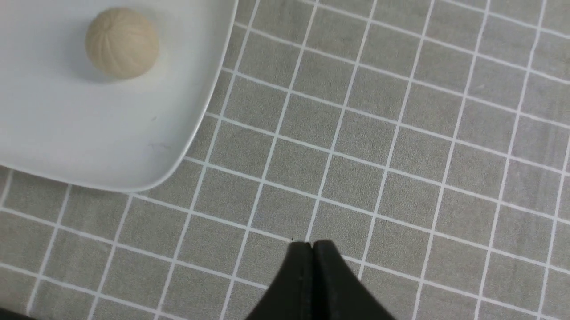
1. Work out how far the plate at pixel (133, 146) is from the camera's viewpoint. [inches]
Its depth is about 12.6 in.
2. Give me the range from the camera to the point at (267, 198). [inches]
Looks like 12.9 in.
3. What depth would a depth sensor at the camera report for the point at (231, 103) (inches)?
13.2 in.
4. Distance of the point at (243, 39) from the lens (inches)?
The depth is 13.4 in.
5. the depth at the point at (18, 144) (inches)?
Maybe 12.5 in.
6. How far into the scene is the point at (162, 259), counting from the camera (inches)?
Roughly 12.5 in.
7. the depth at the point at (269, 86) (inches)?
Estimated at 13.3 in.
